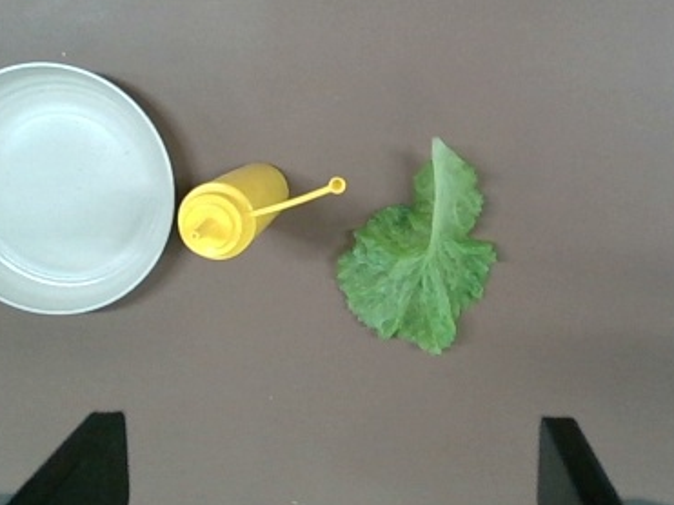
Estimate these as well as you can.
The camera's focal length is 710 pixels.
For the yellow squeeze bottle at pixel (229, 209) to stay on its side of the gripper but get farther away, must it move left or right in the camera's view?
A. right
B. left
B
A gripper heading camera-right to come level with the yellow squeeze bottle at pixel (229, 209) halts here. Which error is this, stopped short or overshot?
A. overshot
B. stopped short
A
